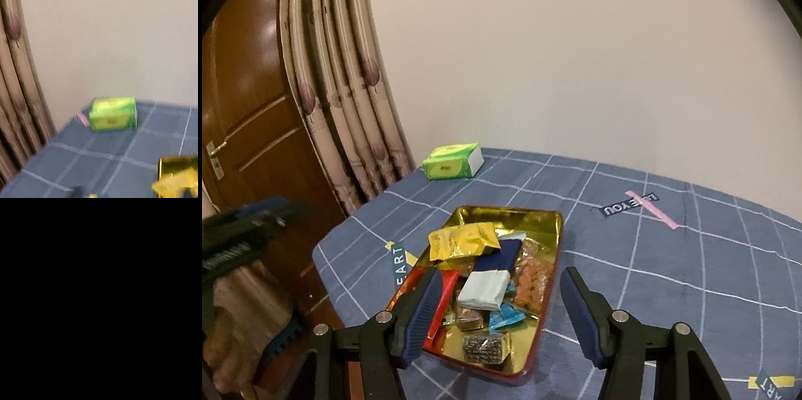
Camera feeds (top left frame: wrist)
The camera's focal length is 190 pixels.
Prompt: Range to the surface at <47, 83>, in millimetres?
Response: That's 944 millimetres.

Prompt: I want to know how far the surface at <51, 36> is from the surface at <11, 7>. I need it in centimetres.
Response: Around 27.1 centimetres.

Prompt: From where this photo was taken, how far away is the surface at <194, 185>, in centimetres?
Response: It's 25.6 centimetres away.

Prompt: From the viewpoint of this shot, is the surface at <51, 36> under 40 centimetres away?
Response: Nope

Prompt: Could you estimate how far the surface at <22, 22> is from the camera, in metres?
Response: The surface at <22, 22> sits about 0.843 metres away.

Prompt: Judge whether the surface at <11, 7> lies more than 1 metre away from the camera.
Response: Nope

